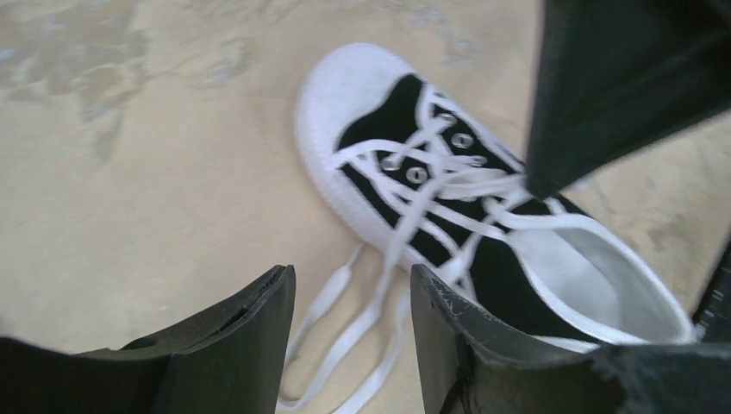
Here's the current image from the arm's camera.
How much space is there between your fingertips and the shoe @ 417,174? (Unit: meters) Just the number.
=> 0.074
